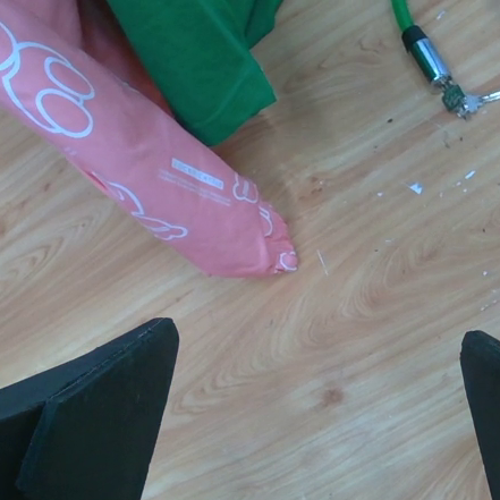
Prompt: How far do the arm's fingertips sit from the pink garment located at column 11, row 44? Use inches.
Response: 6.8 in

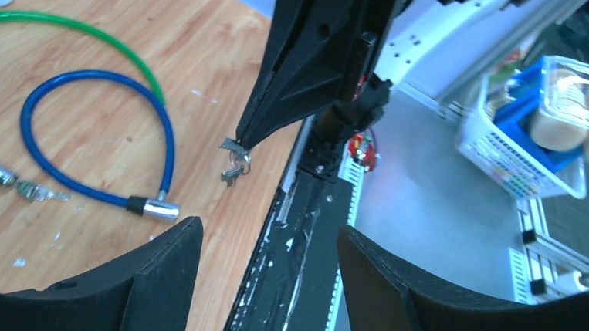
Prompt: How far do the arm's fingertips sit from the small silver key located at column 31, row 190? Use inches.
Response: 13.4 in

